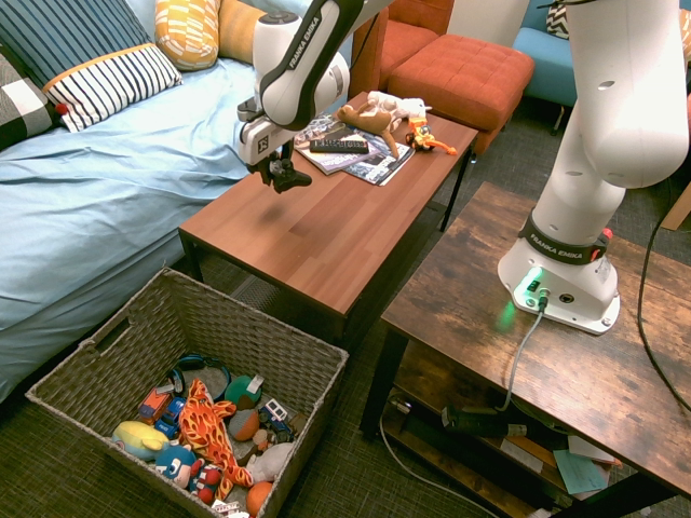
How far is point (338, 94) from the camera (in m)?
0.714
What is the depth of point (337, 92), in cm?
70.5
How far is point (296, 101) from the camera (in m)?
0.653
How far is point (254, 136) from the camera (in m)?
0.784
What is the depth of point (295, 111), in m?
0.664
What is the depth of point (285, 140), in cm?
88.2
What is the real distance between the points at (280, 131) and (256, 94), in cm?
9.2
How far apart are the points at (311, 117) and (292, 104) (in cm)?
3.5
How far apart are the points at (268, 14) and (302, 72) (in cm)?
15.9
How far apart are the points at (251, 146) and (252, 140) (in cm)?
1.1
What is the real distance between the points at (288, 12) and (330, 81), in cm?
17.4
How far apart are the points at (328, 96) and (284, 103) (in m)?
0.070
